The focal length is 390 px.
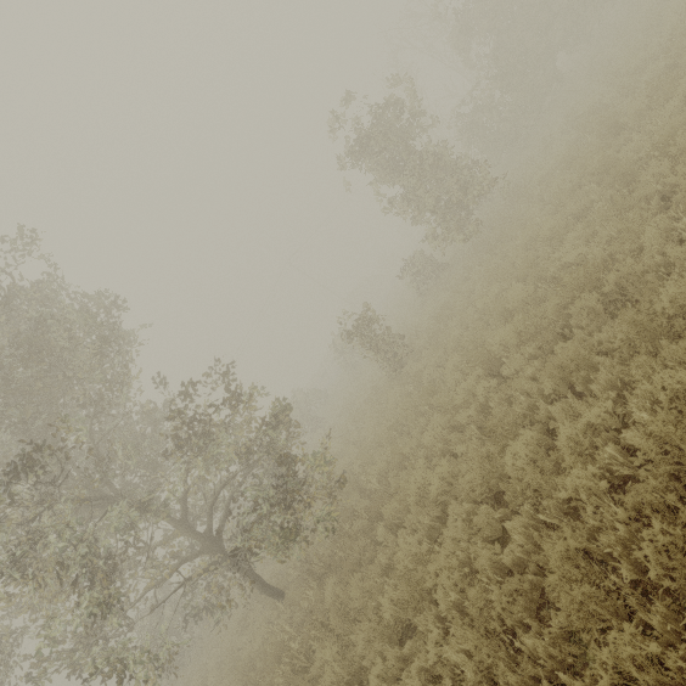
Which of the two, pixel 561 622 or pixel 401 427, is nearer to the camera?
pixel 561 622

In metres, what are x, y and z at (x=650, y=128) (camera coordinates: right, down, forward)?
(6.40, -4.45, 8.08)

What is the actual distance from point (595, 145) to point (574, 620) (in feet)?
35.7

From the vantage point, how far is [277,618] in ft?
34.2

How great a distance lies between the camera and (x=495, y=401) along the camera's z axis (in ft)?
22.7

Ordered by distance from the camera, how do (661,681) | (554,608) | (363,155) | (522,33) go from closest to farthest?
(661,681) < (554,608) < (363,155) < (522,33)

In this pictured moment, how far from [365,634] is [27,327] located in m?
11.2

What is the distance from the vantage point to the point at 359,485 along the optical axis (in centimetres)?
1088

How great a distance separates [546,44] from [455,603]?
907 inches

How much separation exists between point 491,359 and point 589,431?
12.1 feet

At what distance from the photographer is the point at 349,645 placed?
6846 millimetres

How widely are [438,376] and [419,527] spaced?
191 inches

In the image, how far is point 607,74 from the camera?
1322 centimetres

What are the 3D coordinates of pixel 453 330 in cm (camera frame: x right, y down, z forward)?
(334, -37, 1164)

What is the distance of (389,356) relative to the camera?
14237 mm

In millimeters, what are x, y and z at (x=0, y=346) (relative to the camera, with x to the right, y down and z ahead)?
(-7480, 79, 8695)

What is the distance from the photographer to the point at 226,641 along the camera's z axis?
13.5 m

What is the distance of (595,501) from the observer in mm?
3986

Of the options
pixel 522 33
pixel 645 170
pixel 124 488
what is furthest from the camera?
pixel 522 33

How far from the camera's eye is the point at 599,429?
4727 mm

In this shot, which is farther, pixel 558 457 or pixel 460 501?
pixel 460 501

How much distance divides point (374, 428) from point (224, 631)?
1005 cm

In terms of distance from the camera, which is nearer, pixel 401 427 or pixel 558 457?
pixel 558 457
